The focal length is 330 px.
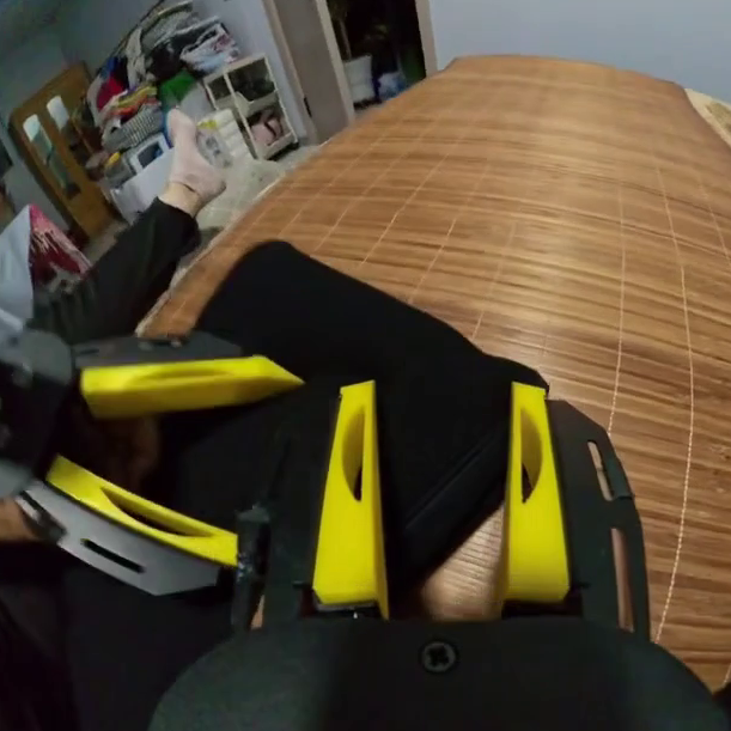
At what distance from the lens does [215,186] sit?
60.4 cm

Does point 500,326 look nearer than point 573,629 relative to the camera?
No

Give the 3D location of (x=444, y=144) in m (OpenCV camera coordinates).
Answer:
(0.093, -0.314, 0.409)

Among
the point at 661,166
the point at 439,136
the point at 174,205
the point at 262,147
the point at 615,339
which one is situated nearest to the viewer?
the point at 615,339

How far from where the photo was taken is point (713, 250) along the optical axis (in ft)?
0.636

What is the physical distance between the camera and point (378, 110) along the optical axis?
21.93 inches

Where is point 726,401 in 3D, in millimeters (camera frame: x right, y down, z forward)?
(234, 16, 131)

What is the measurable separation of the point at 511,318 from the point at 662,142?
481mm

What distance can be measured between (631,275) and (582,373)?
0.374 feet

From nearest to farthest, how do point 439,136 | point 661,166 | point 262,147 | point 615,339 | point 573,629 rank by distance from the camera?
point 573,629, point 615,339, point 661,166, point 439,136, point 262,147

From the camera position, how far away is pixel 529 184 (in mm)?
310

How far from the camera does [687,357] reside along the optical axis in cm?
15.8

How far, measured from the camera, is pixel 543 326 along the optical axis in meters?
0.211

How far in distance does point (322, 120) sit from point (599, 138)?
1.839m

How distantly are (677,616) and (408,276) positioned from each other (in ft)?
0.996

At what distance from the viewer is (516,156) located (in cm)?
35.2

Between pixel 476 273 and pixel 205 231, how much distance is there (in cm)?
52.2

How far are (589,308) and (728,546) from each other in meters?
0.190

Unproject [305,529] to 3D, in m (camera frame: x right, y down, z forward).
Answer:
(-0.016, 0.038, 0.073)

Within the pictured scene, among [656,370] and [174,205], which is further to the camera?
[174,205]

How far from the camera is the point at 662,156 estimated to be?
0.298 m

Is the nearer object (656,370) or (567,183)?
(656,370)

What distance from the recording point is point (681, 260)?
0.658 feet
